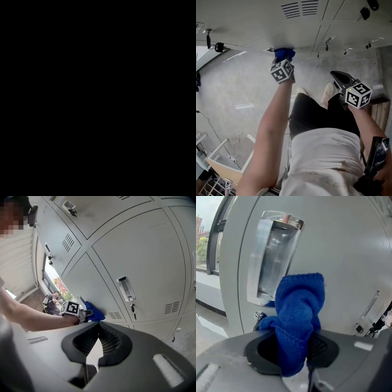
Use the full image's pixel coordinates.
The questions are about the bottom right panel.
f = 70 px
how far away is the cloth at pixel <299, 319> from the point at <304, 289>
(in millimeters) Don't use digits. Thirty-five millimetres
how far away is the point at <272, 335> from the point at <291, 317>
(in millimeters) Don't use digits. Thirty-seven millimetres
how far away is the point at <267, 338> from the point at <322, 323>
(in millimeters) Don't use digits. One hundred nineteen millimetres
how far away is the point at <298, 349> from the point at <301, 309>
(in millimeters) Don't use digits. Fifty-three millimetres
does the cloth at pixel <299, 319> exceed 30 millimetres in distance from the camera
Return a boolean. True
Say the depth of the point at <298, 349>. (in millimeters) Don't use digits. Seventy-two millimetres
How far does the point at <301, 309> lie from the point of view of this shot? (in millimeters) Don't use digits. Seventy-three millimetres
